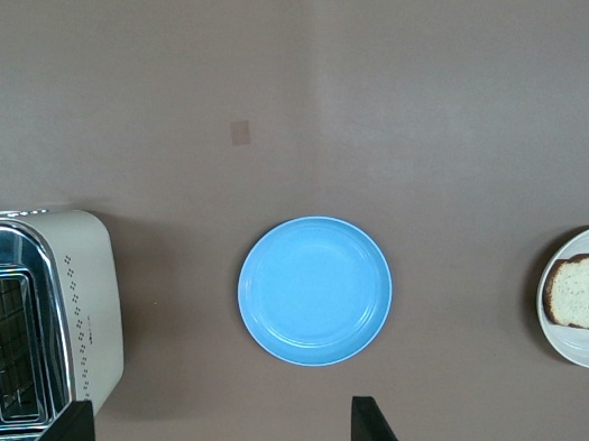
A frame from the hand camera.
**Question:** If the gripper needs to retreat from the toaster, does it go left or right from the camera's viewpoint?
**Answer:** right

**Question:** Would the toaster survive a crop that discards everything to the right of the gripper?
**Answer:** yes

